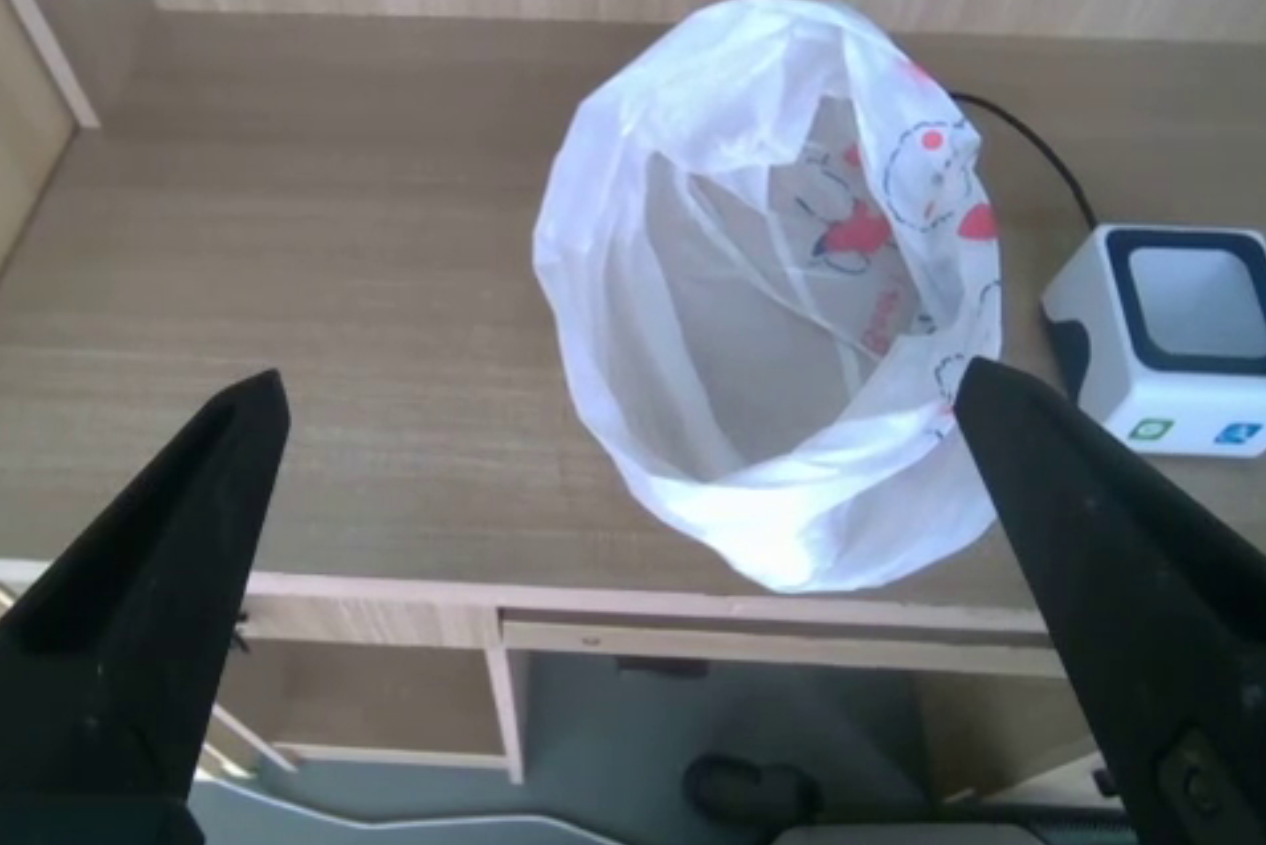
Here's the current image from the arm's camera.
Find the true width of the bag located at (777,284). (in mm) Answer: Probably around 226 millimetres.
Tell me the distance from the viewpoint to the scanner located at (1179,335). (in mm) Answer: About 446 millimetres from the camera.
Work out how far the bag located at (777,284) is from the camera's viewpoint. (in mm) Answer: That's 532 millimetres.
